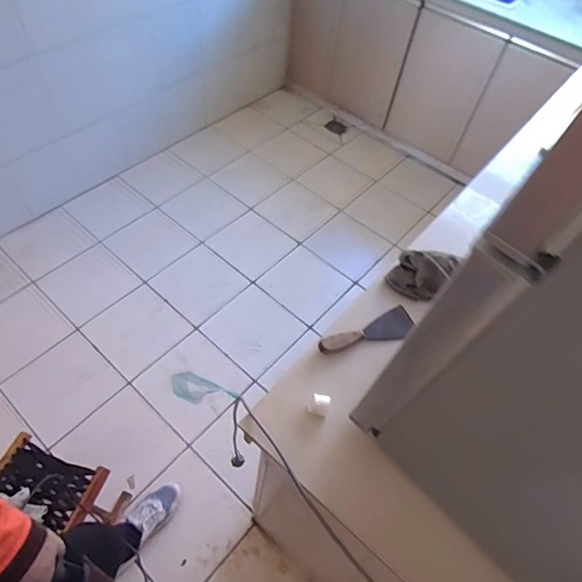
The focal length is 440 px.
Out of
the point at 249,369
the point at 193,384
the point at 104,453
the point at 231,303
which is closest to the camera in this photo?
the point at 193,384

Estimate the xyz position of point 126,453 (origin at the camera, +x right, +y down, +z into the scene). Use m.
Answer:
(-0.519, 0.509, 1.357)

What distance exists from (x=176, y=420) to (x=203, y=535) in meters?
0.352

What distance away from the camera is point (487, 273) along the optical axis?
0.348 metres

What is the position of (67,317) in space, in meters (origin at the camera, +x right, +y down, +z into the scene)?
(-0.828, 0.098, 1.586)

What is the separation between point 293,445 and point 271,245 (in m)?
1.324

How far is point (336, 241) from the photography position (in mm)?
1993

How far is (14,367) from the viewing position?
4.776ft

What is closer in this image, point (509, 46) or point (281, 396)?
point (281, 396)

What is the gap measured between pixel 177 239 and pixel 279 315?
0.586 m

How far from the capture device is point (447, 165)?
234.1 centimetres

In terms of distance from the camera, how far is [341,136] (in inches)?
100.00

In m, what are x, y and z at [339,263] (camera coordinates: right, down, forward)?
(0.218, -0.127, 1.983)

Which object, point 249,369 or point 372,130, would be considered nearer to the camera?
point 249,369

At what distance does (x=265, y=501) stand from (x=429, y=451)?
79.7 centimetres

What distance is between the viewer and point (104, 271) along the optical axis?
1.731 metres

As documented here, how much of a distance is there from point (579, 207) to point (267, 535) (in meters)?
1.264

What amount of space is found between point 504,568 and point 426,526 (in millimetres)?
98

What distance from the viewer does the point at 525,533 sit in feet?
1.772

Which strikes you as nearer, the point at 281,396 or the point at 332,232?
the point at 281,396

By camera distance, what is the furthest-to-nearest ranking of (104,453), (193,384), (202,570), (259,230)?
(259,230) → (104,453) → (202,570) → (193,384)

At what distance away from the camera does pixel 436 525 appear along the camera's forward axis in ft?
1.990

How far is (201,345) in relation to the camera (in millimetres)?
1605
